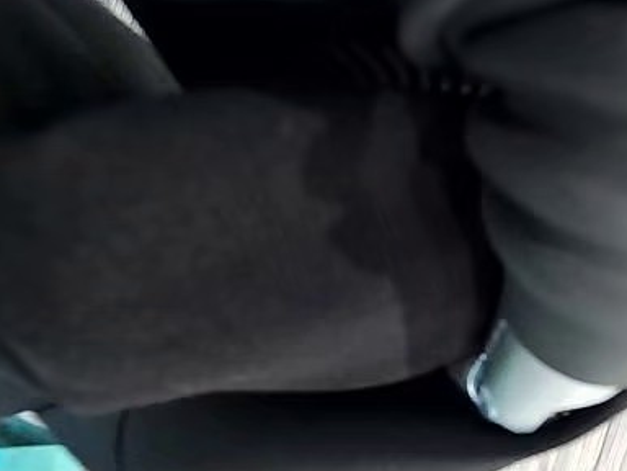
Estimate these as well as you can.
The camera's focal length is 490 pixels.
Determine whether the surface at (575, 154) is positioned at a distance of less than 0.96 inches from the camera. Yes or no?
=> no
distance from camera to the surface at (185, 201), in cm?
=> 9.3 centimeters
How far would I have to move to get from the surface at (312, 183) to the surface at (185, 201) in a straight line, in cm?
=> 2.3 centimeters
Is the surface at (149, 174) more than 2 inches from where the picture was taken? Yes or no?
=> yes
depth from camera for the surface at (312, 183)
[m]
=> 0.094 meters
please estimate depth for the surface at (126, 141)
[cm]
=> 9.5 centimeters
